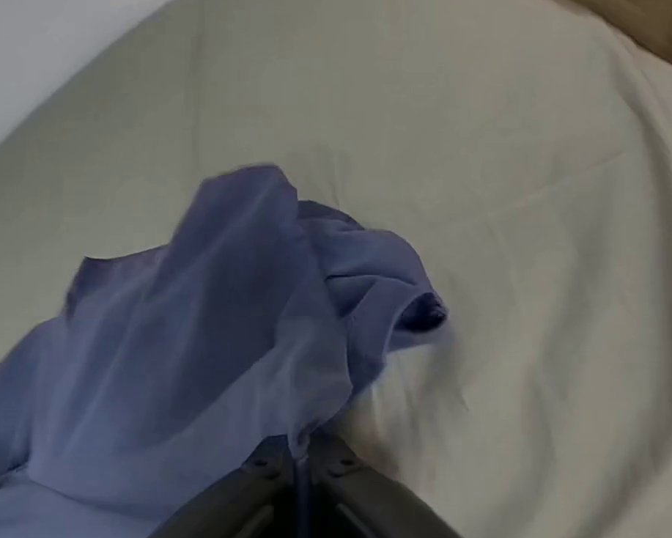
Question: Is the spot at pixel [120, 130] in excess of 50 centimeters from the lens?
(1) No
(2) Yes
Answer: 1

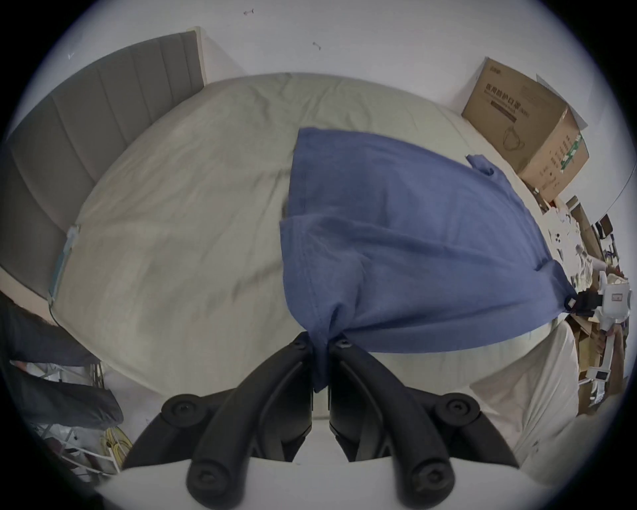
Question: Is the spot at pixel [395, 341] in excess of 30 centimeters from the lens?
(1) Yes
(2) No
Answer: 2

